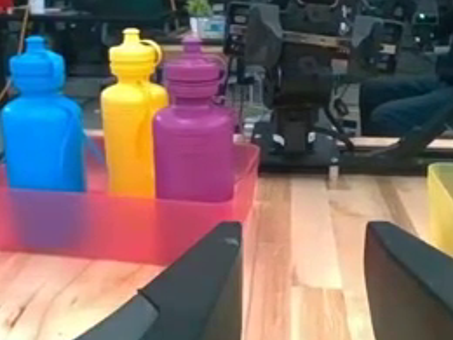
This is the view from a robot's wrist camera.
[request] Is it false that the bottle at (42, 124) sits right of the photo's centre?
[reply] Yes
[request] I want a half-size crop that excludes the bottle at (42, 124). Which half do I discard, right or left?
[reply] Left
